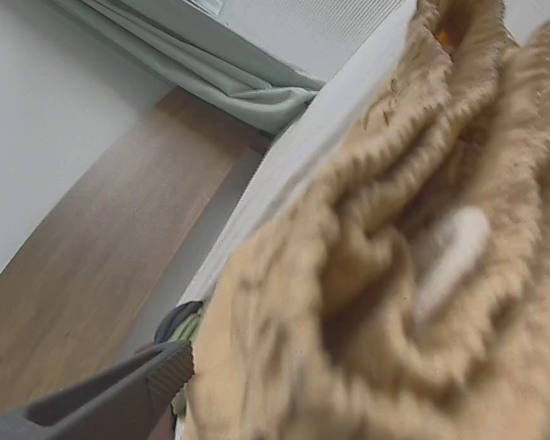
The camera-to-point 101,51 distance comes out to 49.2 in.
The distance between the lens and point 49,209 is 37.7 in.
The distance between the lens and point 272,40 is 44.1 in.
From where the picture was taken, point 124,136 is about 44.2 in away.
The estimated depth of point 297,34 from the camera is 41.4 in.
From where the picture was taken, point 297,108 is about 43.9 in away.
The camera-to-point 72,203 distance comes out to 38.3 in.
